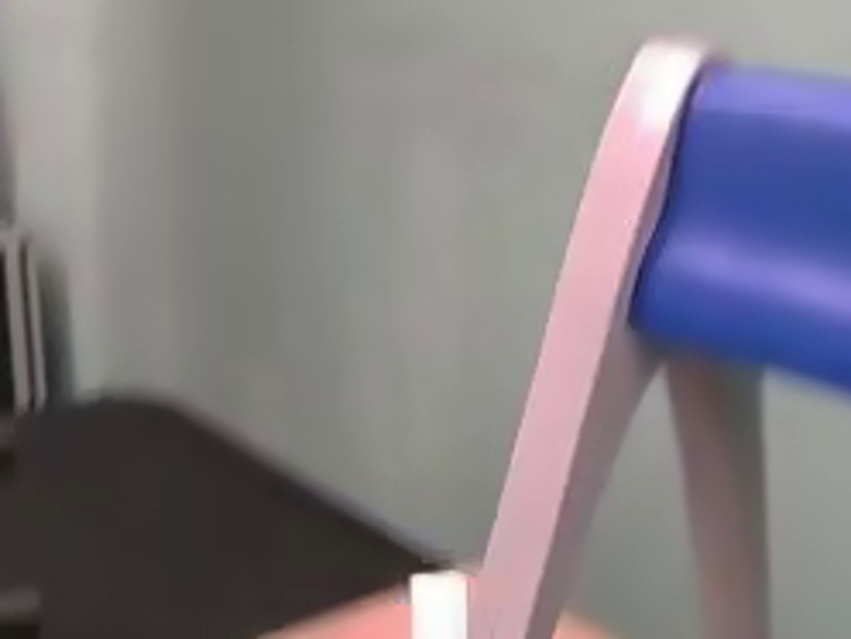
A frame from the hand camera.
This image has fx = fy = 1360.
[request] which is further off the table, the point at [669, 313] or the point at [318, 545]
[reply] point at [669, 313]
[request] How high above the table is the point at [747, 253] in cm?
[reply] 22.8
